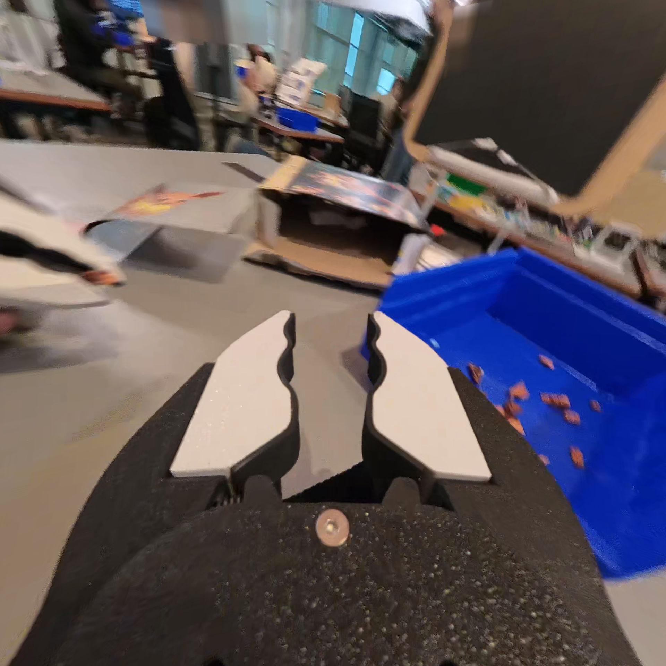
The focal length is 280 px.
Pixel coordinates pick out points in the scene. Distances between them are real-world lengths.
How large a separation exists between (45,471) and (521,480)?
0.773 ft

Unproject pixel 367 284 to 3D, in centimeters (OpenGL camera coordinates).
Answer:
(4.7, 6.6, -38.4)

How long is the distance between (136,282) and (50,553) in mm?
241

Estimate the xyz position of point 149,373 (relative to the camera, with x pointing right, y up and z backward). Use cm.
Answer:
(-14.7, -3.3, -22.4)

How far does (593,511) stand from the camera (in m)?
0.20

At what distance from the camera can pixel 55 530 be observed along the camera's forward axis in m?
0.14

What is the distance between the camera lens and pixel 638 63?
13.78 inches

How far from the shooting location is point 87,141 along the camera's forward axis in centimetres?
294.8

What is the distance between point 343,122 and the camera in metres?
4.09

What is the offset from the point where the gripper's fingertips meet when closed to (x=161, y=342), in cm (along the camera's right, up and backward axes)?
(-15.3, -1.7, -10.6)

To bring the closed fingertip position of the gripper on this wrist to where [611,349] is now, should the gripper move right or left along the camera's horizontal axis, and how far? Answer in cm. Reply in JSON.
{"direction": "right", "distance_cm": 33.5}

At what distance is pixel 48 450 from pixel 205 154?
2.578ft

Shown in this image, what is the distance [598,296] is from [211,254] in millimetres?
490

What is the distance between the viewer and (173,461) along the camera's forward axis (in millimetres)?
64

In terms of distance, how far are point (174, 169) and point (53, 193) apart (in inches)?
9.68

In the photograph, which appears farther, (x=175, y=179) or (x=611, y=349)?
(x=175, y=179)

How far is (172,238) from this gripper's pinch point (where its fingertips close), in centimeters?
34.7

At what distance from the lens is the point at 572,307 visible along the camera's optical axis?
35.6cm

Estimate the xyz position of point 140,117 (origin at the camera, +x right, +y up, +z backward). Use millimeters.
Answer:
(-2357, 2646, -3424)

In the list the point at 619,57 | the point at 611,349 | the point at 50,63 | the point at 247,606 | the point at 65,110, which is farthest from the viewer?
the point at 50,63

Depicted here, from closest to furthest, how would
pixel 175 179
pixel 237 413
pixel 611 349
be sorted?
pixel 237 413
pixel 611 349
pixel 175 179

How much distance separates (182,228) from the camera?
410 mm

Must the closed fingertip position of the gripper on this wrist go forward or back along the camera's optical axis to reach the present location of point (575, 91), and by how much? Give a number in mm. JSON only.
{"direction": "forward", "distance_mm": 240}

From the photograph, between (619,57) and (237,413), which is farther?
(619,57)

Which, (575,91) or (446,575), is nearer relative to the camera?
(446,575)

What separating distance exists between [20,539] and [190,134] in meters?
2.57

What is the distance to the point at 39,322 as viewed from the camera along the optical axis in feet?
0.62
